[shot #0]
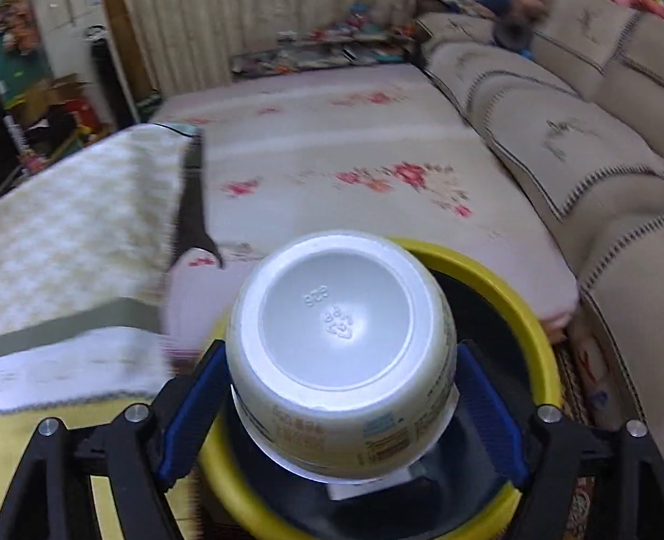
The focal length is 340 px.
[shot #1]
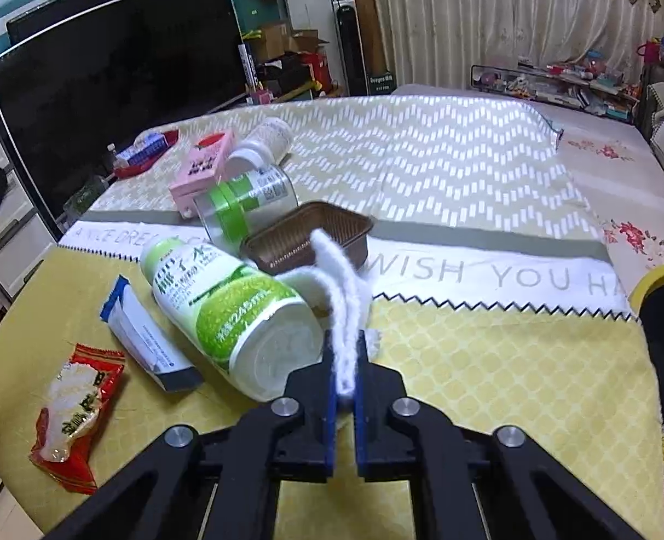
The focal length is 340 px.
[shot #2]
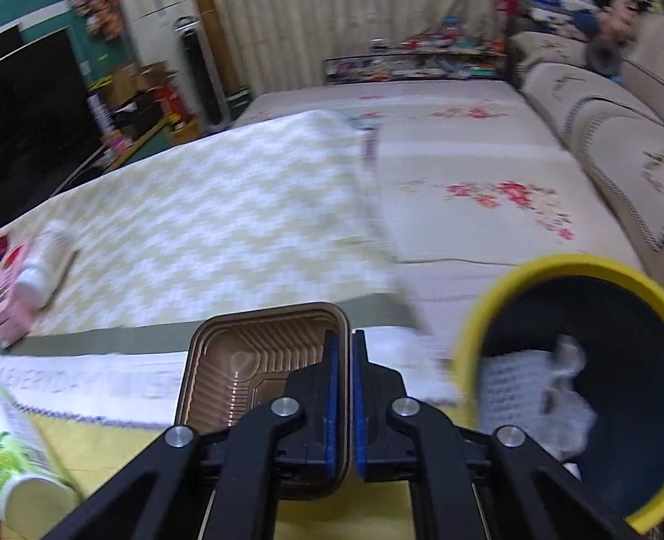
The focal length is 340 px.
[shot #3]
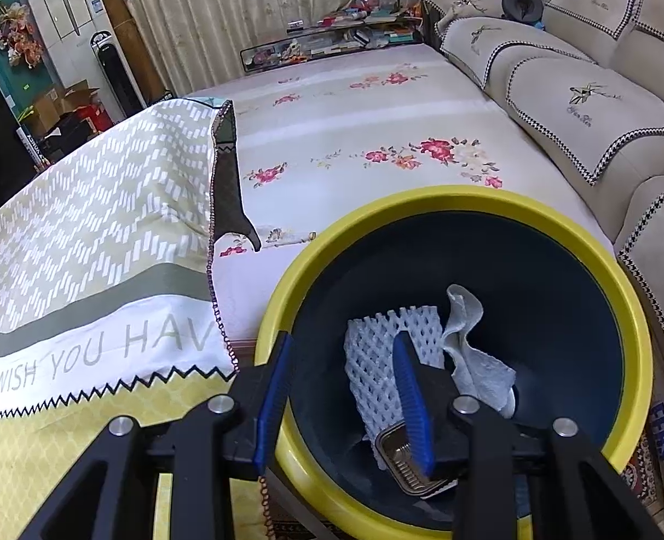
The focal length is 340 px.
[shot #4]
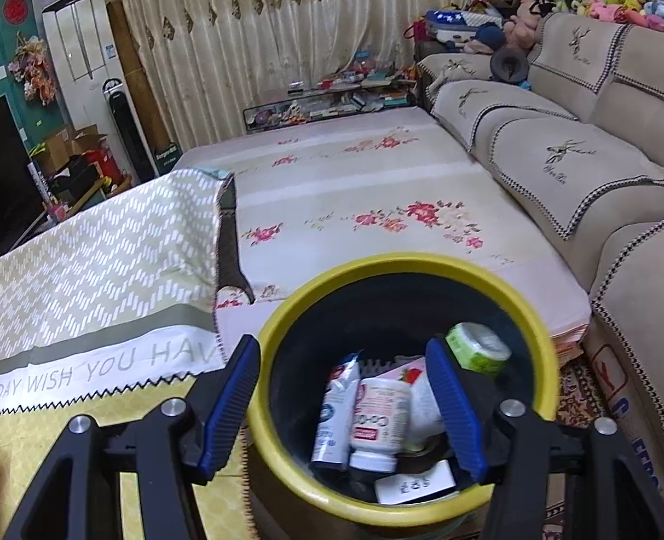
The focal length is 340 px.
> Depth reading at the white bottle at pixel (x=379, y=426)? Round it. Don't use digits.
Twenty-five centimetres.
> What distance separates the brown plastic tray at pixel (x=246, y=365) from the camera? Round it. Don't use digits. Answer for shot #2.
Thirteen centimetres.
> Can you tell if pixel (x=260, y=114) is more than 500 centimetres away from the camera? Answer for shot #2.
No.
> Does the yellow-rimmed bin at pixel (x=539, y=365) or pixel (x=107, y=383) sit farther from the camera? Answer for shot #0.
The yellow-rimmed bin at pixel (x=539, y=365).
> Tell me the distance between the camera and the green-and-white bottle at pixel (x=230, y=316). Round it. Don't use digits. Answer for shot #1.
Thirteen centimetres.
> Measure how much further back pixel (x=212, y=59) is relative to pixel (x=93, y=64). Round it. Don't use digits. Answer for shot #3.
Sixty-one centimetres.
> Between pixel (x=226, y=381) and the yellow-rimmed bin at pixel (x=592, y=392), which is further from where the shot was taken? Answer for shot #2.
The yellow-rimmed bin at pixel (x=592, y=392).
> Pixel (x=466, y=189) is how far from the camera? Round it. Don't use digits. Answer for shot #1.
Twenty-six centimetres.
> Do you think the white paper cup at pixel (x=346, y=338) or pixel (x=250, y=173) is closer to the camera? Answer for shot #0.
The white paper cup at pixel (x=346, y=338).
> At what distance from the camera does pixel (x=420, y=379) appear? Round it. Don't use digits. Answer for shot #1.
Sixteen centimetres.
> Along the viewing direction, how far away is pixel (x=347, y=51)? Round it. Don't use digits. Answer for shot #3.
One hundred eighty-four centimetres.
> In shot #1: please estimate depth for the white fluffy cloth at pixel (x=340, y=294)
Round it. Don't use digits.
Twelve centimetres.
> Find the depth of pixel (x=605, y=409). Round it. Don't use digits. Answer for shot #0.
Fifty-seven centimetres.
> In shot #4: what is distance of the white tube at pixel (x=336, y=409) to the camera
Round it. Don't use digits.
Twenty-eight centimetres.
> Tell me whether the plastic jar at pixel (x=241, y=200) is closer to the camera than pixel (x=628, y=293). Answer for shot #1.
Yes.
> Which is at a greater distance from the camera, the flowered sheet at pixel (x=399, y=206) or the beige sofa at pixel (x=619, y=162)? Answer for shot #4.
The flowered sheet.
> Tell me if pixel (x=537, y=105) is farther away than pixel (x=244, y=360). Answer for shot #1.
Yes.
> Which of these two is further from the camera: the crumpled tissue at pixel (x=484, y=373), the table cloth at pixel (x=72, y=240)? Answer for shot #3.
The crumpled tissue.
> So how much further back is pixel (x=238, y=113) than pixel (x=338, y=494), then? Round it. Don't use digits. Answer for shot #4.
Two hundred twenty-eight centimetres.
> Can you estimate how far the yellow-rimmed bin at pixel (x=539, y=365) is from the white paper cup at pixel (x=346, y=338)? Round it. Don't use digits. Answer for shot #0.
Sixteen centimetres.
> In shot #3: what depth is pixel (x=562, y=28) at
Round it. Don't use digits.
One hundred three centimetres.
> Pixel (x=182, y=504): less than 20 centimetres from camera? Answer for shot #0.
Yes.
